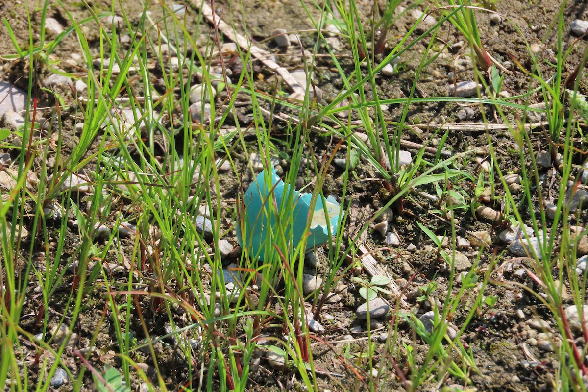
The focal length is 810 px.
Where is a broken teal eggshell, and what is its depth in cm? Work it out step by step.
Location: (299, 215)
Edge pixels: (241, 214), (340, 218)
Apparent size = √((340 - 241)² + (218 - 214)²) = 99 px
Physical size ≈ 2.4 cm
Distance = focal length · physical size / apparent size = 810 · 2.4 / 99 = 19.6 cm
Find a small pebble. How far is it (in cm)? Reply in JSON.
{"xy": [373, 309], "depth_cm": 19.2}
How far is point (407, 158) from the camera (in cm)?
22.3
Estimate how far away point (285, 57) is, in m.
0.254
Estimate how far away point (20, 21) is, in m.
0.249
